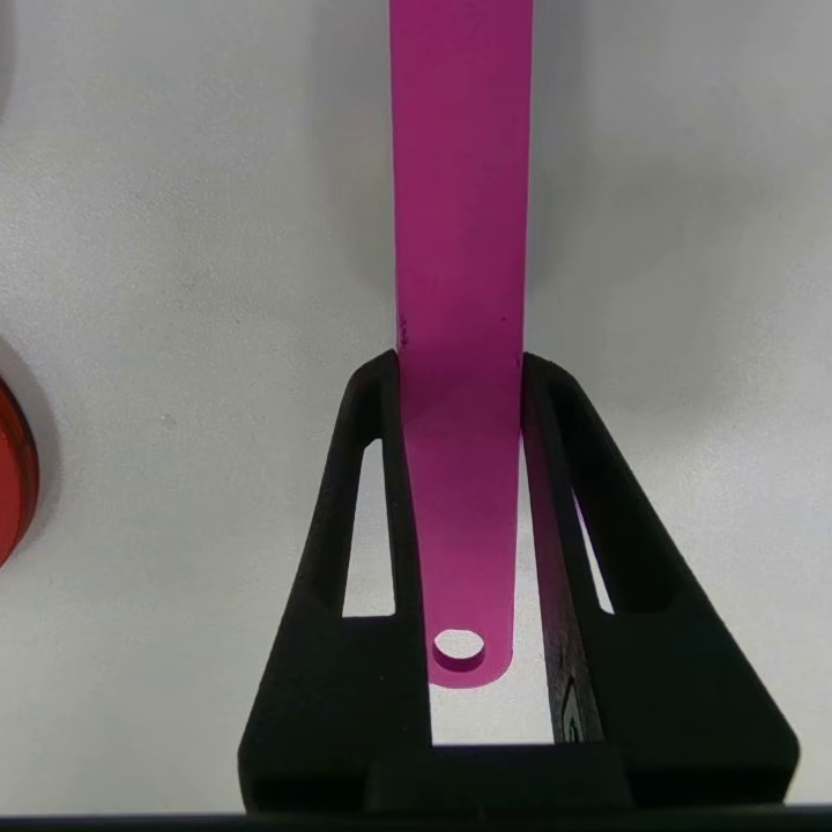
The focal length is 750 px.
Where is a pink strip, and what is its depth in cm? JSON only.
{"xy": [459, 38], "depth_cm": 9.5}
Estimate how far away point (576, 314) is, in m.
0.13
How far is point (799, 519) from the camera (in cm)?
15.2
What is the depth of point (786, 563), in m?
0.16
